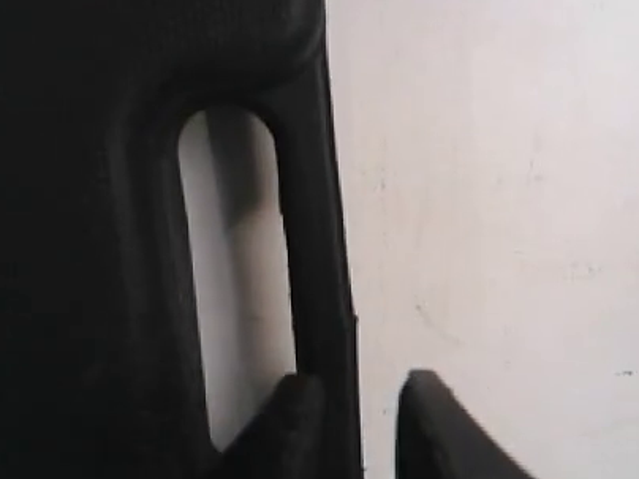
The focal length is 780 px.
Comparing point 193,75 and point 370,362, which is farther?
point 370,362

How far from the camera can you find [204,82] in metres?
0.160

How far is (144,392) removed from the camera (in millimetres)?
164

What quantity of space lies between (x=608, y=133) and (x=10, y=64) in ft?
0.516

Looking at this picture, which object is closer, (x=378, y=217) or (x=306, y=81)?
(x=306, y=81)

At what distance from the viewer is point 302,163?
0.159 meters

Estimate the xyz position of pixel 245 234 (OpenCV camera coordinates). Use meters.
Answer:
(-0.020, -0.001, 0.218)

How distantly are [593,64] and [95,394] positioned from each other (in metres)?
0.158

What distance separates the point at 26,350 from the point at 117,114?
51 millimetres

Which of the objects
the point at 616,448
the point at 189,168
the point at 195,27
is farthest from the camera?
the point at 616,448

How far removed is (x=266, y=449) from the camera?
0.299ft

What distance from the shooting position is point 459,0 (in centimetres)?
21.4

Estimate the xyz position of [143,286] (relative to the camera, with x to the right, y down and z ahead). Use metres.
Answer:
(-0.036, 0.010, 0.162)

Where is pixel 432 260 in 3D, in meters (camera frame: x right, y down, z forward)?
(0.033, 0.006, 0.224)

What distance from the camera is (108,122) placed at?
0.157 metres

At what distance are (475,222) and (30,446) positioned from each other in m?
0.129

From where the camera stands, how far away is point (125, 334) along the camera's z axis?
0.531 ft

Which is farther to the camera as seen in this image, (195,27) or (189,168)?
(189,168)

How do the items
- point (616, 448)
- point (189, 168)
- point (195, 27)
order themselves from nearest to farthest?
point (195, 27) → point (189, 168) → point (616, 448)

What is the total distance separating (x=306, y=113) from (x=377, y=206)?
2.67 inches

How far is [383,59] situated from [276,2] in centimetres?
6.5

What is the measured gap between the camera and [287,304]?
8.72 inches

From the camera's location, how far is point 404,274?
224mm
